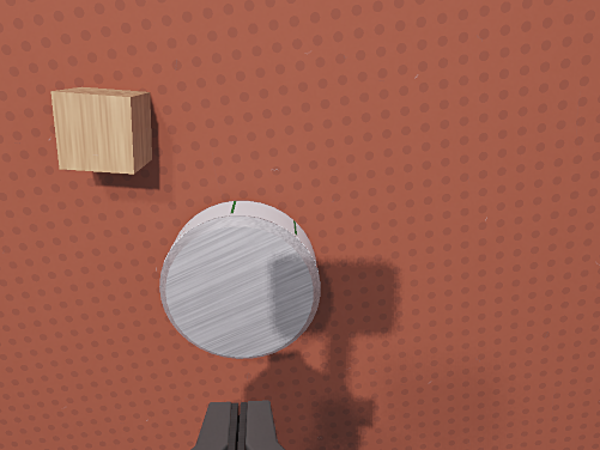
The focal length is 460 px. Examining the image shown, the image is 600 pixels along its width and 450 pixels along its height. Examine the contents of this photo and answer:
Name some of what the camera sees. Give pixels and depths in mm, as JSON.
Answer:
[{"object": "cube", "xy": [102, 129], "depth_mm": 204}, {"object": "can", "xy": [241, 280], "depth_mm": 233}]

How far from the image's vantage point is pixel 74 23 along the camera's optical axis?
0.221m

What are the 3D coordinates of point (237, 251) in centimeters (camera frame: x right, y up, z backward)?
(-3.1, -1.4, -22.7)

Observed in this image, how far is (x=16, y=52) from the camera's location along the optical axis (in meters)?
0.223

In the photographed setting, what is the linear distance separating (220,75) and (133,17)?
49mm

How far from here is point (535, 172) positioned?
259mm

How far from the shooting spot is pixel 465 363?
0.300 meters

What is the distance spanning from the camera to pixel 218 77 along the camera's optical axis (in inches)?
9.16

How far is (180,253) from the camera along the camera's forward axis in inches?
8.88

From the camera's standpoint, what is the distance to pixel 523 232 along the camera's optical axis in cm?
27.1

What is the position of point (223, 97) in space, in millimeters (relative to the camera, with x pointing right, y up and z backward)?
(-40, 65, -236)

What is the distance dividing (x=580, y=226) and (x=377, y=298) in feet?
0.400

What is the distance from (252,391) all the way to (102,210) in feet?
0.496

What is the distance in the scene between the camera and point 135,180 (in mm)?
247
